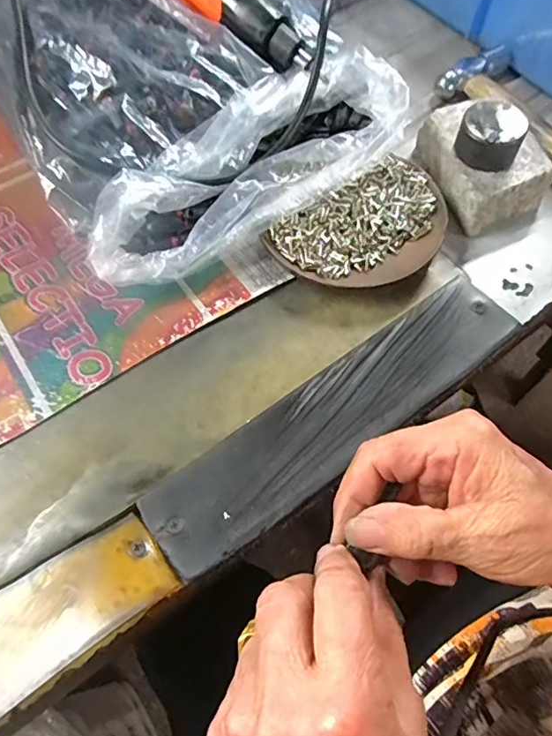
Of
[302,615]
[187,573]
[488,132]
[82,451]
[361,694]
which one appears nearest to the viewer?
[361,694]

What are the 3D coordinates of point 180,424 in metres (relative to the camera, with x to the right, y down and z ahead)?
(-0.052, 0.032, 0.275)

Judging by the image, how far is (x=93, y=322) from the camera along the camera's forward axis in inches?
12.06

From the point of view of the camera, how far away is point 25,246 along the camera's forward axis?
0.34 m

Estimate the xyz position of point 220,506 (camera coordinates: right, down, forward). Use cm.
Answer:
(-2.7, 6.8, 24.4)

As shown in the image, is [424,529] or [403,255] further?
[403,255]

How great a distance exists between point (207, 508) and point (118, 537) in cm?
4.7

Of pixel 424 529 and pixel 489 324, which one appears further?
pixel 489 324

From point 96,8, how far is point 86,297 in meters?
0.19

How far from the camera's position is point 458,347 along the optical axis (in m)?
0.28

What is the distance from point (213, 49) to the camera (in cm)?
34.8

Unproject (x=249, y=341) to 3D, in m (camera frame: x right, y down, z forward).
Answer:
(-0.015, -0.015, 0.300)

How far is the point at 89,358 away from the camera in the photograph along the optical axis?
0.961 ft

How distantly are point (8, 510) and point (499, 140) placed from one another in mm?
339

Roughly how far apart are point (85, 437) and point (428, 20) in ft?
1.45

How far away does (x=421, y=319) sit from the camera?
29.3 centimetres

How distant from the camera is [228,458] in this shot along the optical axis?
0.26 m

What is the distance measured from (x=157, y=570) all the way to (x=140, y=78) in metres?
0.29

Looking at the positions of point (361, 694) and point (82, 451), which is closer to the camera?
point (361, 694)

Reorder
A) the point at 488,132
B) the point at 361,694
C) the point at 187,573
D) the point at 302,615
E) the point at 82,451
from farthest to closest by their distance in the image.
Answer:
the point at 488,132 > the point at 82,451 > the point at 187,573 > the point at 302,615 > the point at 361,694

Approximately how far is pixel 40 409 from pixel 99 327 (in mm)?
59

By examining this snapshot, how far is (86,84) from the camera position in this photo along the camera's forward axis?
330 millimetres

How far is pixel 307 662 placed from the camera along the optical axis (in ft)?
0.54
